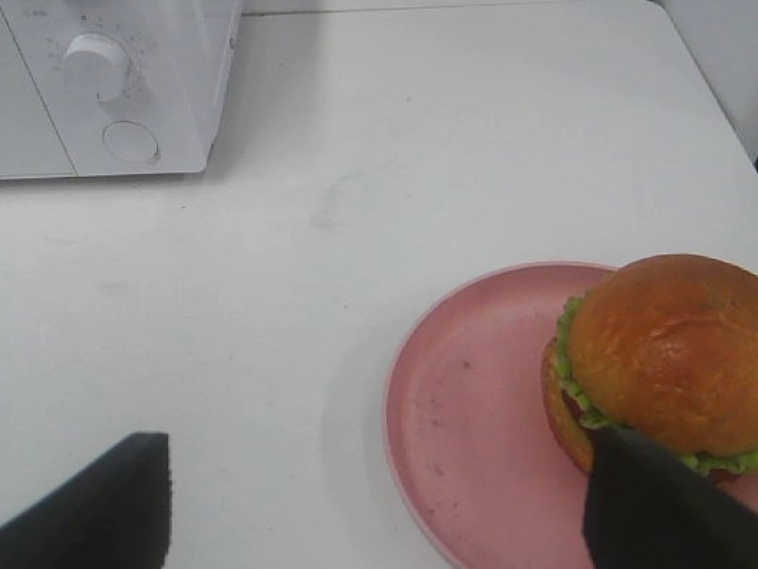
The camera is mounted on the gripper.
tool tip to the microwave located at 55,78, distance please
It's 0.427 metres.

Moving forward 0.4 metres along where it's aimed, does the hand stay short of the burger located at 684,351? (yes/no)
No.

Is the round button located at 96,63 right of the gripper or left of it?
From what I can see, left.

how far is the round button located at 96,63 off the gripper line vertically in the hand cam
The round button located at 96,63 is 0.048 metres up.

I need the distance between the fingertips and the pink plate located at 488,484.
Around 0.256 metres, I'd say.

